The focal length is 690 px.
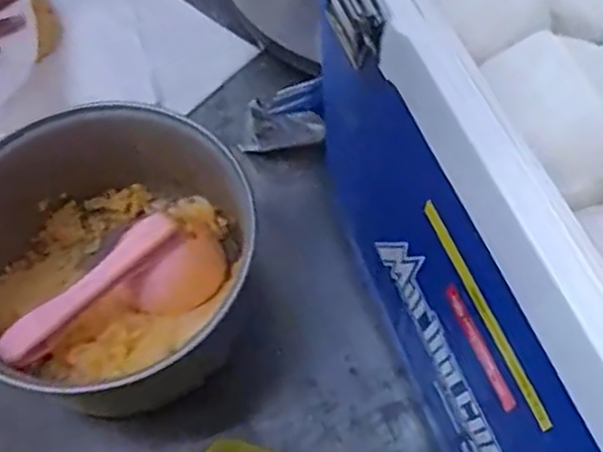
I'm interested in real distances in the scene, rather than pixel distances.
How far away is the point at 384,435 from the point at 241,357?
0.133 metres

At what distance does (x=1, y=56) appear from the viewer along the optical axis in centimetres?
67.7

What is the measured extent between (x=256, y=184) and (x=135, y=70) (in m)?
0.224

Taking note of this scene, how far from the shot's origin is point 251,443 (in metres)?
0.557

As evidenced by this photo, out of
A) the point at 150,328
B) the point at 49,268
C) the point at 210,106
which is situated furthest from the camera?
the point at 210,106

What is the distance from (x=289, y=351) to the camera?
0.591 meters

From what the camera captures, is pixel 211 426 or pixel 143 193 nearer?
pixel 211 426

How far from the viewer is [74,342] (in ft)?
1.787

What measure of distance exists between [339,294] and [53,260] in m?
0.262

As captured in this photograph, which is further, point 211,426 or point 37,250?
point 37,250

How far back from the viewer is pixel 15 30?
2.264ft

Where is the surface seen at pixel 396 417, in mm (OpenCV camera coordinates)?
(76, 154, 564)

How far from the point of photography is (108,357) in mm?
541

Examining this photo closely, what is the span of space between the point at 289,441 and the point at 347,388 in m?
0.063

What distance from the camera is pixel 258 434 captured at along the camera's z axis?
562 mm

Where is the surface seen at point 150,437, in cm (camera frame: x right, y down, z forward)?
(-12.0, 16.9, 55.8)

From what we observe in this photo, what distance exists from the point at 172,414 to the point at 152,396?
0.022 metres

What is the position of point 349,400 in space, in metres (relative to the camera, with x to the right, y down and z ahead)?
(0.039, 0.142, 0.572)

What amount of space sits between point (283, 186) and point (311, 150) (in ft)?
0.144

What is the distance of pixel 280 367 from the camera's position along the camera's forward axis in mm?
584

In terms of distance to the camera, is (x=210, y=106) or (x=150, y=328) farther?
(x=210, y=106)

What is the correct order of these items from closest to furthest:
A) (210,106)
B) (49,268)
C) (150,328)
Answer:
(150,328) → (49,268) → (210,106)

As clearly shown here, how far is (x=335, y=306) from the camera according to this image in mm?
608
